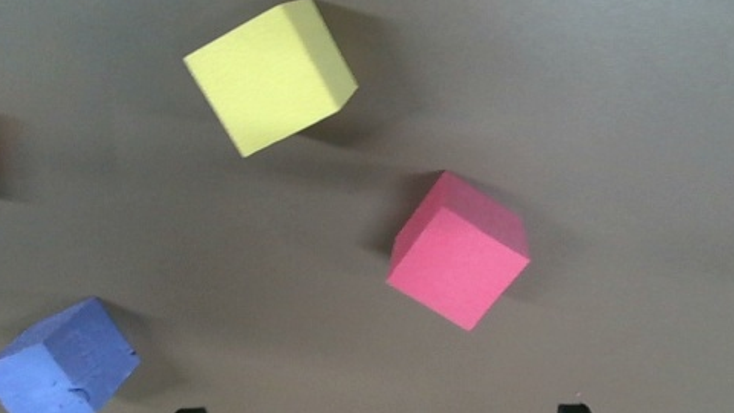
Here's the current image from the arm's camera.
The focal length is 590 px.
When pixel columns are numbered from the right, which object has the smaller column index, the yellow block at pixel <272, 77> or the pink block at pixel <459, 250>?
the pink block
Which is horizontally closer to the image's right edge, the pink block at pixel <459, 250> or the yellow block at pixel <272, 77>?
the pink block
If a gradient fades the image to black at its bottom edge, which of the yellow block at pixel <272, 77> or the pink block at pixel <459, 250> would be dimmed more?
the pink block
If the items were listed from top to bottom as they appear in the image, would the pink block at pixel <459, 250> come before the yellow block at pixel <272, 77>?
no
